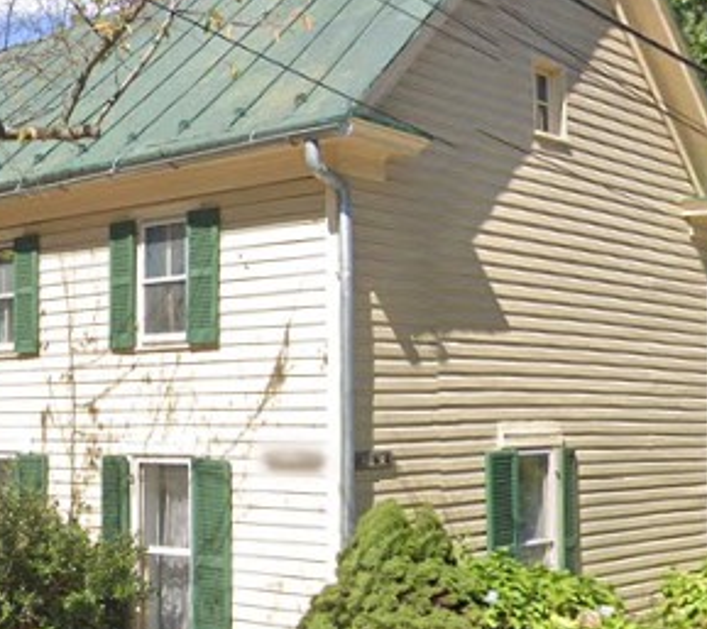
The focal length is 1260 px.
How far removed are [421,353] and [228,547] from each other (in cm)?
242

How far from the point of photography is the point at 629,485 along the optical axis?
46.2 ft

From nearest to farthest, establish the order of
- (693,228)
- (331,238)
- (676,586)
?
(331,238), (676,586), (693,228)

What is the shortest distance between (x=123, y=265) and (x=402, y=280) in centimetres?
278

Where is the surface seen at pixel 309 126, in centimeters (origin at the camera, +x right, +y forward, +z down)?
(-36, 1010, -151)

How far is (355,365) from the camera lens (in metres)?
10.5

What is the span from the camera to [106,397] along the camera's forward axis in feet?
39.7

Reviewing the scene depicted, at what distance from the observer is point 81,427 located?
12354 mm

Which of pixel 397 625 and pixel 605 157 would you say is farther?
pixel 605 157

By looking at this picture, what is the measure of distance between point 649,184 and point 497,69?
3235mm

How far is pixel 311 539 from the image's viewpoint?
10412mm

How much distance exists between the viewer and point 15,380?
1310 centimetres

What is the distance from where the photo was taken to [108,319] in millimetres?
12111

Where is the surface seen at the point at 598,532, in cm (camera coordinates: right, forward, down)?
(259, 1348, 232)

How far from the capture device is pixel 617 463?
45.6 ft

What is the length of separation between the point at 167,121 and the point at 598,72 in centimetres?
514

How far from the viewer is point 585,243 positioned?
13672mm

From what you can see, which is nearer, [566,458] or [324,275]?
[324,275]

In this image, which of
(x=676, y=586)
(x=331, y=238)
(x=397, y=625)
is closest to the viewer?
(x=397, y=625)

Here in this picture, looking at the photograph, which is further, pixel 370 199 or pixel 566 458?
pixel 566 458

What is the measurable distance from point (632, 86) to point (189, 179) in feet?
19.4

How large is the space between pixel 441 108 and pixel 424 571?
15.5 ft

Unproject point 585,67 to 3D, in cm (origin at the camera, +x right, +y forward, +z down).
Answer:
(254, 1392, -271)
